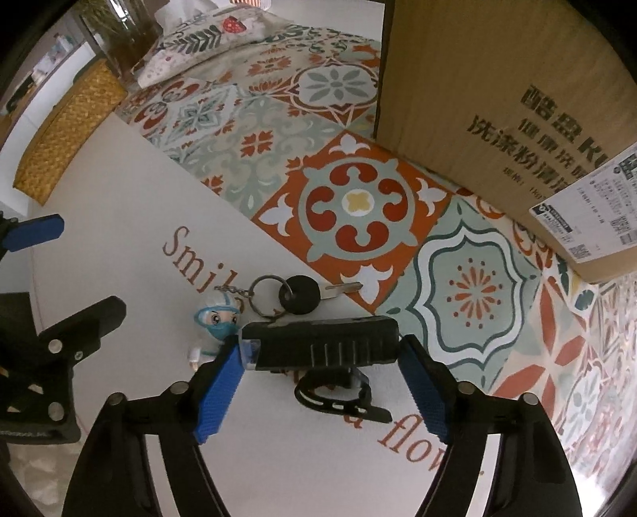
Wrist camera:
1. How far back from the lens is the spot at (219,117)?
17.9 centimetres
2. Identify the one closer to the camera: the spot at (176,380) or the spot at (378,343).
The spot at (378,343)
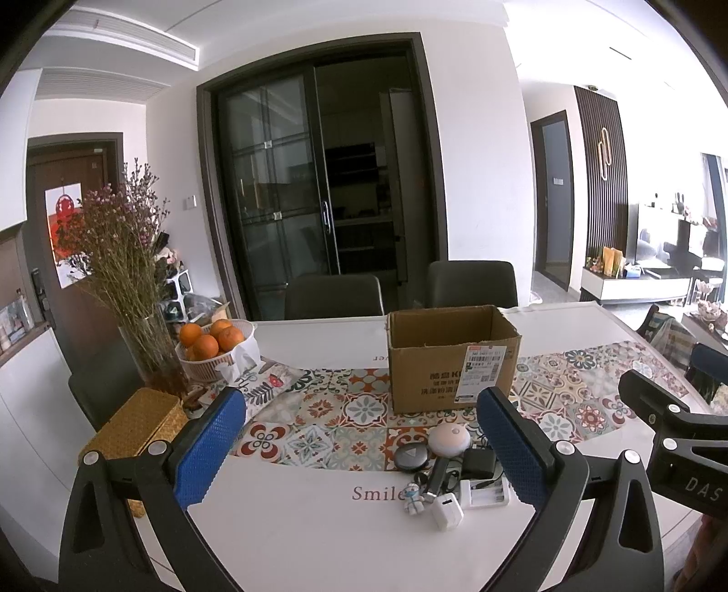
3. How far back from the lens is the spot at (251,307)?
210.3 centimetres
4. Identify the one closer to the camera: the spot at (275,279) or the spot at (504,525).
The spot at (504,525)
